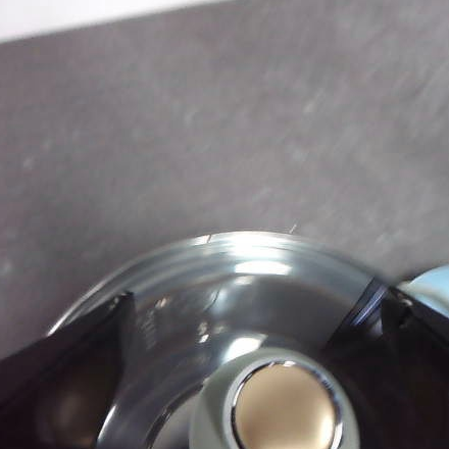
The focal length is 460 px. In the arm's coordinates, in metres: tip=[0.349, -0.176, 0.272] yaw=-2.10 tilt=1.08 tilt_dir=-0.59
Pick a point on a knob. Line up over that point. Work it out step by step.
Knob: at (283, 414)
Going straight down, the gripper lands at: (243, 383)
Offset right in the image ≈ 0.015 m
Offset up in the image ≈ -0.011 m
Image right, in the arm's axes = (cos(yaw), sin(yaw)) = (cos(-2.10), sin(-2.10)) = (-0.505, -0.863)
Image up, in the arm's axes = (-sin(yaw), cos(yaw)) = (0.863, -0.505)
Move = offset right × image right + offset up × image up = 0.015 × (-0.505, -0.863) + (-0.011) × (0.863, -0.505) = (-0.017, -0.007) m
Goal = tip + move = (0.349, -0.176) + (-0.017, -0.007) = (0.332, -0.183) m
Distance to move = √((-0.017)² + (-0.007)²) = 0.018 m
Lined up before moving (within 0.02 m)? 0.018 < 0.02, so yes
